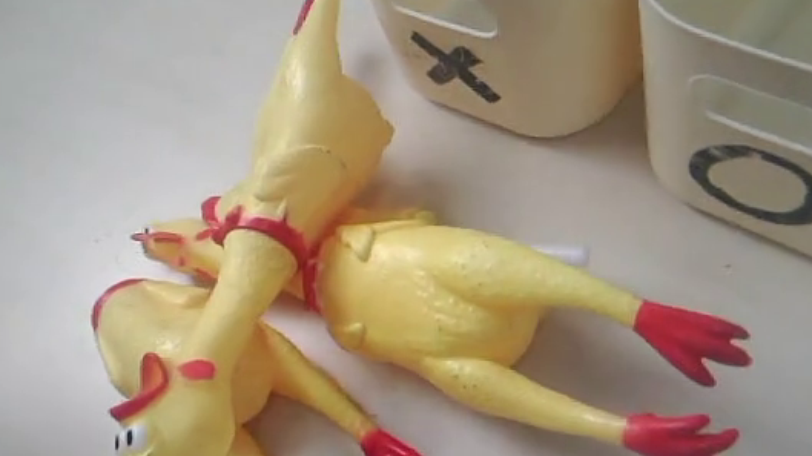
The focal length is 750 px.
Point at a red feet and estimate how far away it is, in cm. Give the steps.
Pixel: (686, 337)
Endpoints: (680, 370), (704, 315)
Size in pixels = √((704 - 680)² + (370 - 315)²) = 60 px
Real size ≈ 2.4 cm
Distance = focal length × real size / size in pixels = 750 × 2.4 / 60 = 30.0 cm
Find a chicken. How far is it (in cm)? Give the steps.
Pixel: (413, 294)
Endpoints: (492, 414), (550, 257)
Size in pixels = √((550 - 492)² + (414 - 257)²) = 167 px
Real size ≈ 8.2 cm
Distance = focal length × real size / size in pixels = 750 × 8.2 / 167 = 36.8 cm
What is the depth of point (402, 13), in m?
0.438
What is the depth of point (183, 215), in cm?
55.4
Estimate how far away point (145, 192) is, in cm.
57.7
